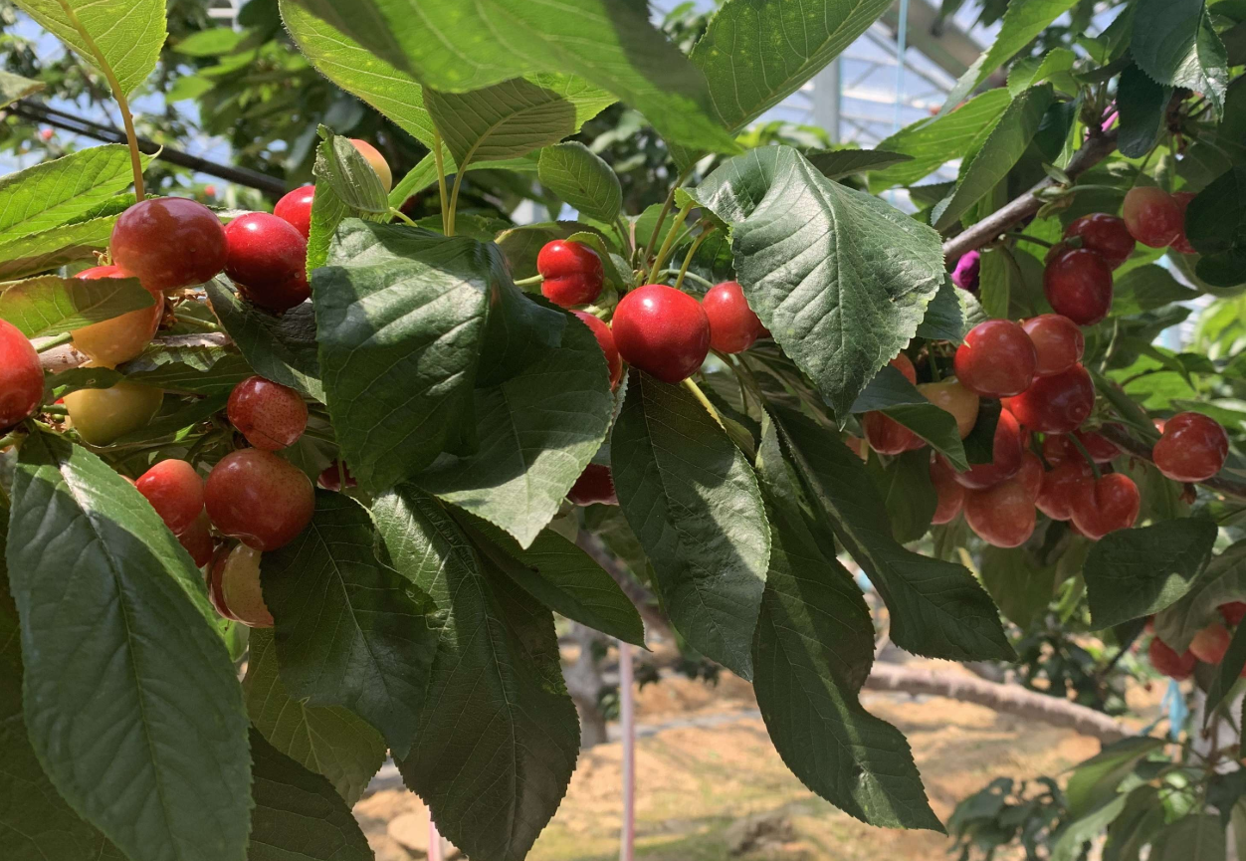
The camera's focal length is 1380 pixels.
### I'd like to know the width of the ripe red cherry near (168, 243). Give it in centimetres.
2.3cm

